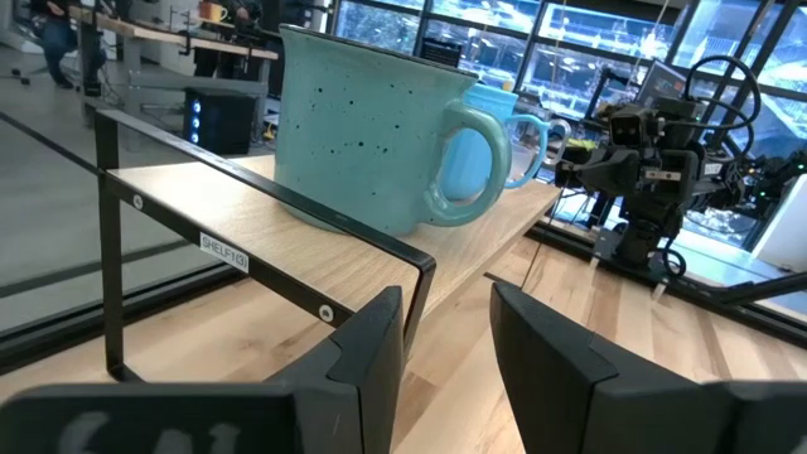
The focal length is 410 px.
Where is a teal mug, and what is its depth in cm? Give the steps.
Pixel: (366, 126)
Edges: (280, 114), (509, 173)
Size in pixels = sqrt((509 - 280)^2 + (173 - 114)^2) = 236 px
True size: about 12.5 cm
Distance from the camera = focal length * true size / size in pixels = 410 * 12.5 / 236 = 21.7 cm
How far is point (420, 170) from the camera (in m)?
0.216
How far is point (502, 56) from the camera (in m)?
3.615
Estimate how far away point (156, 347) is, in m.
0.309
